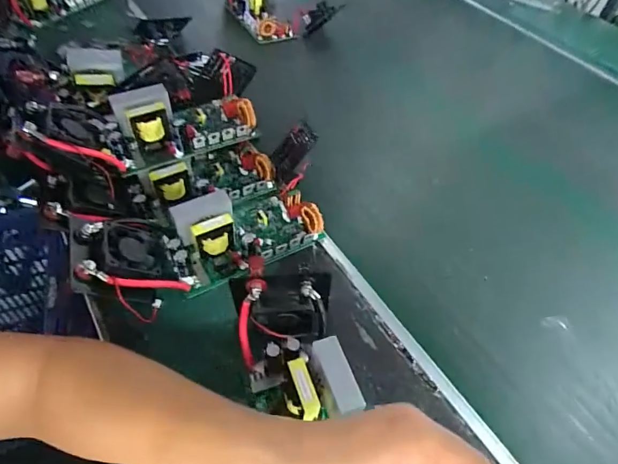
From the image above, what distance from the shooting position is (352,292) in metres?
0.511

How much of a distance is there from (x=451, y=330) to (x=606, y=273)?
19.71 inches

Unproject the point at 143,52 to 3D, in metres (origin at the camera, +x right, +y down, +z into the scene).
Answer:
(-0.333, -0.361, 0.852)

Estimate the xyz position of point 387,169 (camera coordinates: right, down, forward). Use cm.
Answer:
(21.8, -17.2, 117.1)

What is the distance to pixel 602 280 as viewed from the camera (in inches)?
51.22

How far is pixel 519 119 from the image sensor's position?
1.052 metres

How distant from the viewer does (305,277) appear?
1.369ft

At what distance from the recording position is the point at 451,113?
3.413ft

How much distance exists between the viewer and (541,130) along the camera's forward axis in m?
1.081

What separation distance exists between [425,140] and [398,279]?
50.9 centimetres

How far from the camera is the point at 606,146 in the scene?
1.102m

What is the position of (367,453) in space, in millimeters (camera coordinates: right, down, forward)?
(32, 121, 232)

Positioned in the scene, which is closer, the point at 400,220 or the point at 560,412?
the point at 400,220

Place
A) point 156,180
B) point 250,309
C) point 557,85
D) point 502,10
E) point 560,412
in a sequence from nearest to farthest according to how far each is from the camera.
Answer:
point 250,309
point 156,180
point 557,85
point 502,10
point 560,412

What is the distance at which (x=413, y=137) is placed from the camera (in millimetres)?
1092

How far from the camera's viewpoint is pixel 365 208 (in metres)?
1.276

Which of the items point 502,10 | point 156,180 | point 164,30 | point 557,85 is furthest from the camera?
point 502,10

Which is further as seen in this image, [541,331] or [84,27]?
[541,331]

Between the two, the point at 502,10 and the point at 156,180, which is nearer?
the point at 156,180

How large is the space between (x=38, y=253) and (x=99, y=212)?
76 millimetres

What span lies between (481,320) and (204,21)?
4.300ft

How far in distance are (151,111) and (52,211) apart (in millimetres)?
171

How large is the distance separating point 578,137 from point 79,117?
1.145m
